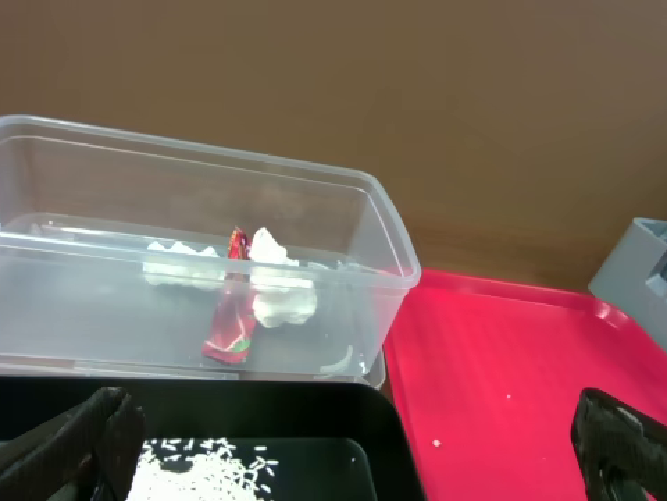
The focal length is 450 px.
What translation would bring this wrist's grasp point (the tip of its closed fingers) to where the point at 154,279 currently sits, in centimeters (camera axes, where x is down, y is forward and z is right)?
(-1.8, 16.5, -10.5)

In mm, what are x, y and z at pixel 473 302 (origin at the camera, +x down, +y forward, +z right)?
(54, 459, 145)

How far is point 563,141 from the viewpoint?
1.991 ft

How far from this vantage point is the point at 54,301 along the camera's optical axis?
26.7cm

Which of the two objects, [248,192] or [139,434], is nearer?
[139,434]

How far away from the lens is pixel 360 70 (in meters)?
0.54

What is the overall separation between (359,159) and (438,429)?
0.38 meters

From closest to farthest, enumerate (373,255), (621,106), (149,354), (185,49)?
(149,354) < (373,255) < (185,49) < (621,106)

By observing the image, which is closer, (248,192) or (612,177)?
(248,192)

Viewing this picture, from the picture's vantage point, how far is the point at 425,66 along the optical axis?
1.778 feet

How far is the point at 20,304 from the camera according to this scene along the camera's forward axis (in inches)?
10.49

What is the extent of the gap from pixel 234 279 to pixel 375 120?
14.70 inches

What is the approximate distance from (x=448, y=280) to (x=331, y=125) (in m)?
0.24

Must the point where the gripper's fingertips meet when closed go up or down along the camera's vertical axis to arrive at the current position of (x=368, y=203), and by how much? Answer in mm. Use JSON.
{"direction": "up", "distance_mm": 77}

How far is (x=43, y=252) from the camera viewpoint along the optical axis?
0.800 ft

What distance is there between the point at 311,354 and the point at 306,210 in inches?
6.64

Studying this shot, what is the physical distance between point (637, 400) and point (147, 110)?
0.59 m

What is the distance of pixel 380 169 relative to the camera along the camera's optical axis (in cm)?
60.3

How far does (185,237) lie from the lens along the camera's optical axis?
0.45m

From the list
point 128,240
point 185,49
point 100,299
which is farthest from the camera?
point 185,49

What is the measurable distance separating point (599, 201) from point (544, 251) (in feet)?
0.46

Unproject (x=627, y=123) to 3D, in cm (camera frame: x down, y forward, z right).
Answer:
(-17.8, 60.3, 41.0)

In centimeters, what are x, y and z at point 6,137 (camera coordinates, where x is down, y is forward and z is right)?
(-8.8, 36.3, -25.4)

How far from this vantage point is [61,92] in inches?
20.42

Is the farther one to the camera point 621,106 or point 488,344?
point 621,106

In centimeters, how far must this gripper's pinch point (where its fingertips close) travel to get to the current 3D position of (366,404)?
19.6

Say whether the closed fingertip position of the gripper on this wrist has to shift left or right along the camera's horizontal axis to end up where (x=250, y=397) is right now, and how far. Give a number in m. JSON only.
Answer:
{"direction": "left", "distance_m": 0.053}
